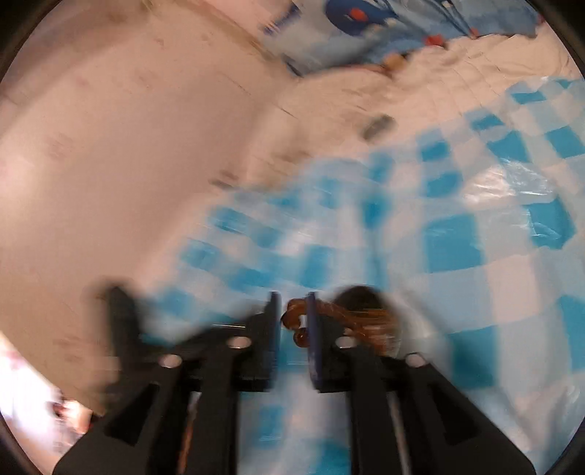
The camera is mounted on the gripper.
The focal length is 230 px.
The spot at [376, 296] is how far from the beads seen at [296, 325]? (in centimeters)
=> 8.4 cm.
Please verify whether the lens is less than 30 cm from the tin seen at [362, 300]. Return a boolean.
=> True
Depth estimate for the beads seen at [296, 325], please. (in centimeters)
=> 13.0 cm.
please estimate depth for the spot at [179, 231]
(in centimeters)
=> 50.7 cm.
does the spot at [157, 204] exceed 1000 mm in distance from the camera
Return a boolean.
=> False
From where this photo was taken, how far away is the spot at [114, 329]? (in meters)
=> 0.125 m.
